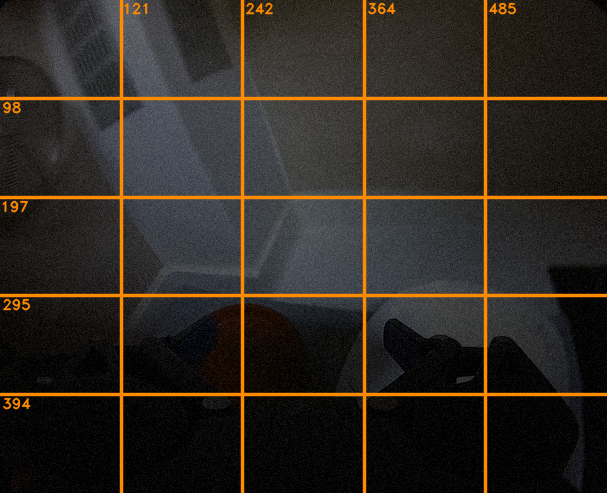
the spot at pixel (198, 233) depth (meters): 0.30
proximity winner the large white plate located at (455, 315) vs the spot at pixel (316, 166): large white plate located at (455, 315)
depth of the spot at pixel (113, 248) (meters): 0.28
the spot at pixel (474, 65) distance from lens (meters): 0.22
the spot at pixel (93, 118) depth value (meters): 0.21
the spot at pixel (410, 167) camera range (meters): 0.33
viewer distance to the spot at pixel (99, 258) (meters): 0.26
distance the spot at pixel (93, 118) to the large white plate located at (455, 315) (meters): 0.41
